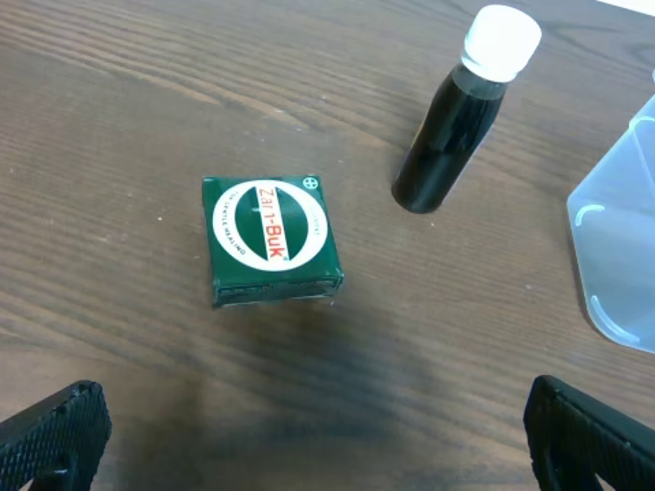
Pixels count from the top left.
1. Camera-to-small green box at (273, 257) range?
The estimated depth of the small green box from the camera is 20.6 centimeters.
2. How far is the white cap from where the picture was taken?
The camera is separated from the white cap by 19.4 centimeters.
3. Is the small green box on the gripper's right or left side?
To bring the tool in line with the small green box, nudge it left.
4. From the jaws, how far left or right is the white cap?
The side-to-side move that centers the gripper on the white cap is 8.8 centimeters to the right.
5. Gripper vs the white cap in the camera picture: move up or move down to point straight at it?
In the wrist camera image, pointing straight at the white cap requires the gripper to move up.
